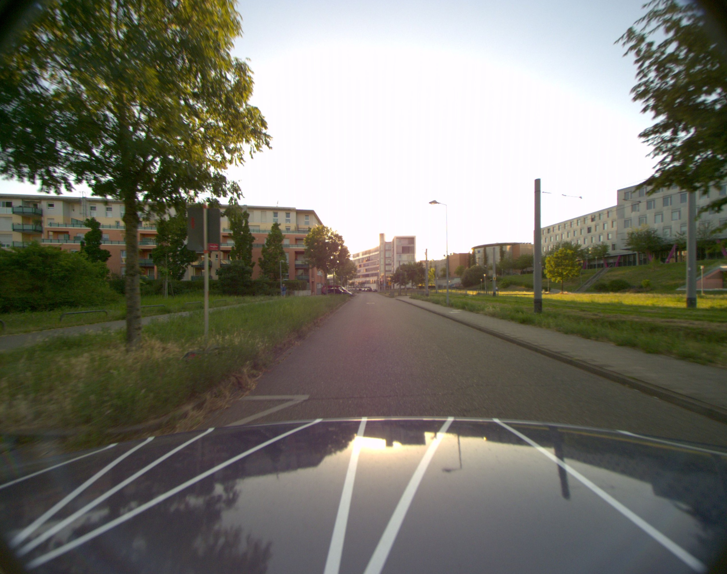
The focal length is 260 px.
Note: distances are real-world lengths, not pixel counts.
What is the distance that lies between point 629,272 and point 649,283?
13.1m

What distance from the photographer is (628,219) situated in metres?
67.6

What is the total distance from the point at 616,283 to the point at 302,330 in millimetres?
69713

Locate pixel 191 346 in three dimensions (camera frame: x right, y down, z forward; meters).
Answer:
(-4.03, 1.32, 5.94)

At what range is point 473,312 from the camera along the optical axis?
551 inches

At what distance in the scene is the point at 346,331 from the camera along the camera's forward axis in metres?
9.68

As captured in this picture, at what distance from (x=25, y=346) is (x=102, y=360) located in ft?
13.9

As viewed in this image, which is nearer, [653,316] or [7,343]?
[7,343]

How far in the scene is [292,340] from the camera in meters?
7.53

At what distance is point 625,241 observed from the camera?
68.1 meters

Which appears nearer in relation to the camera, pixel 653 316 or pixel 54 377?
pixel 54 377

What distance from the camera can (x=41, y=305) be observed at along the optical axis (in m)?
12.5

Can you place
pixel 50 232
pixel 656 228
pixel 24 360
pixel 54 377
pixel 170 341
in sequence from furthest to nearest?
1. pixel 656 228
2. pixel 50 232
3. pixel 170 341
4. pixel 24 360
5. pixel 54 377

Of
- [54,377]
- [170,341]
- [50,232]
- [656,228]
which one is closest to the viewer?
[54,377]

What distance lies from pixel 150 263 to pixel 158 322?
45.2 meters

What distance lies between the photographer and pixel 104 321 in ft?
32.5

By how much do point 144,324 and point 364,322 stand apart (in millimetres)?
8889

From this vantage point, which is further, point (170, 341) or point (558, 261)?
point (558, 261)

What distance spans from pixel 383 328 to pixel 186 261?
4022 centimetres

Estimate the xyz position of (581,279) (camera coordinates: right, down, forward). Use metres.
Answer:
(57.25, -2.85, 67.36)

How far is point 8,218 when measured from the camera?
139 ft

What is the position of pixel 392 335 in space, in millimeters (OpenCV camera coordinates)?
(932, 1529, 8504)

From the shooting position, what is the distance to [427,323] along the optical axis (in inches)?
456
